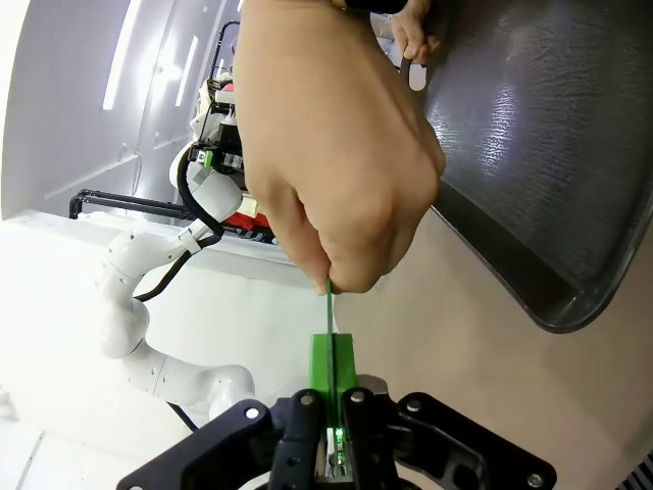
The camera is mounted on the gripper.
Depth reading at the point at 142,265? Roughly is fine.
736 millimetres
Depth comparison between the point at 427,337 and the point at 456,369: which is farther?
the point at 427,337
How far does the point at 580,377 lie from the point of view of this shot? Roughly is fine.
222 millimetres
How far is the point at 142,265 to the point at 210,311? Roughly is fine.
1222 millimetres
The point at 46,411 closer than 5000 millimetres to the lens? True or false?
true
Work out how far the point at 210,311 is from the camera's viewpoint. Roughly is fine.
1901 millimetres
